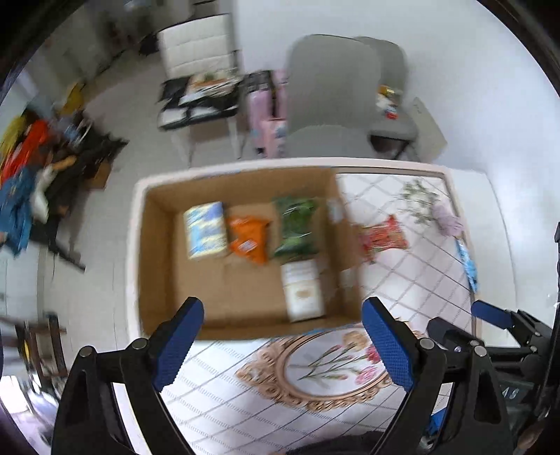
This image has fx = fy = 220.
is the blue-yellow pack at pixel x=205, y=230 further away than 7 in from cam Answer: yes
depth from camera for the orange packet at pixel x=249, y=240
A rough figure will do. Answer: 36 cm
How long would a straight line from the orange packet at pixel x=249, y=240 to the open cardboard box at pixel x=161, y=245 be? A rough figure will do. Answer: 18 cm
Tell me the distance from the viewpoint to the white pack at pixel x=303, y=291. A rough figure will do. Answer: 37 cm
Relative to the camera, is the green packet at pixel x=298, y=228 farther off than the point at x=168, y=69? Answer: no
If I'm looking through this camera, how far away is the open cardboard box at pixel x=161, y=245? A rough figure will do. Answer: 37 cm
